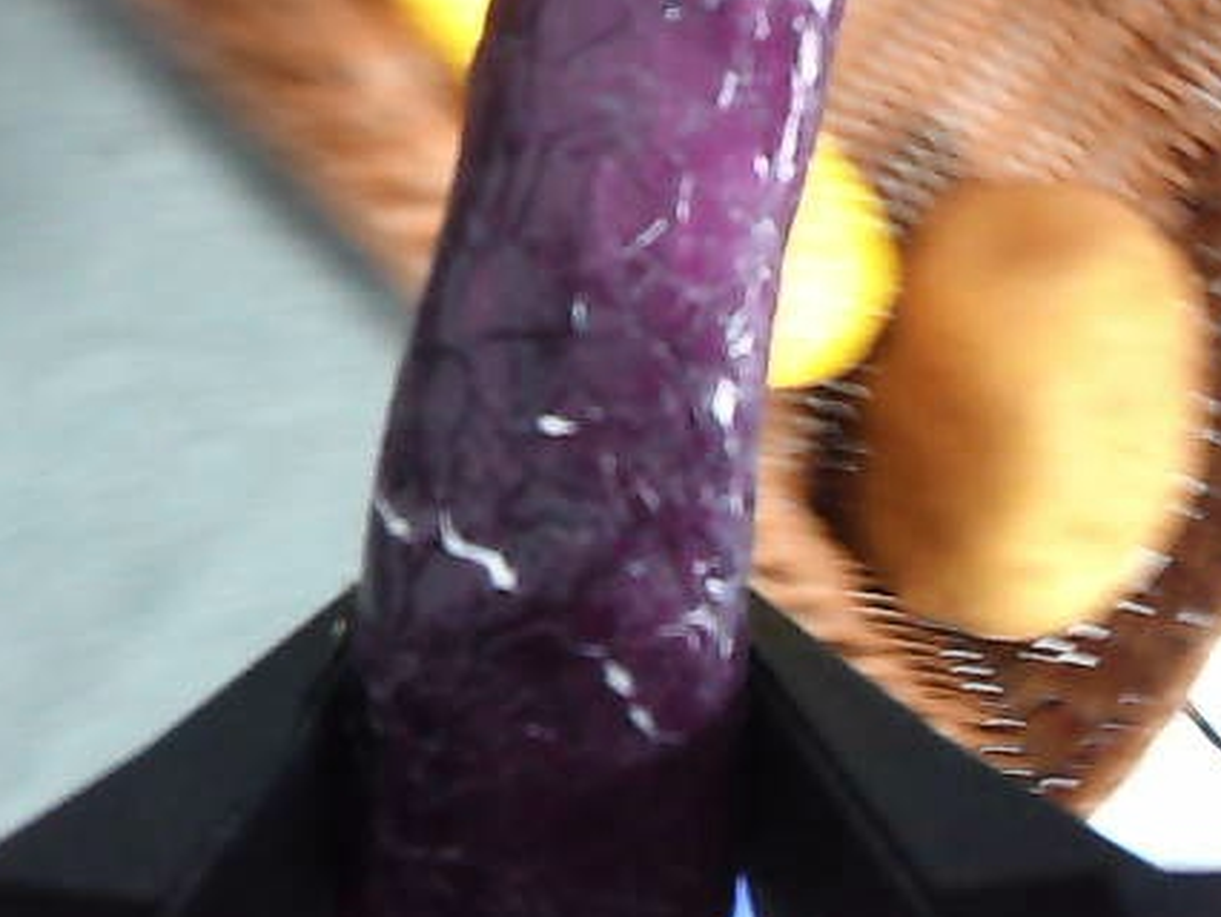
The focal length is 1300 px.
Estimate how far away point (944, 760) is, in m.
0.094
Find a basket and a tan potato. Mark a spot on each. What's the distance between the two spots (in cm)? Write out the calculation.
Basket: at (1188, 24), depth ≈ 30.9 cm
Tan potato: at (1033, 416), depth ≈ 28.5 cm
Difference in the image plane ≈ 10.3 cm
Depth difference = 30.9 - 28.5 = 2.4 cm
Straight-line distance = √(difference in the image plane² + depth difference²) = √(10.3² + 2.4²) = 10.6 cm
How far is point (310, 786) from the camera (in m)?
0.101
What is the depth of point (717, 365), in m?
0.100
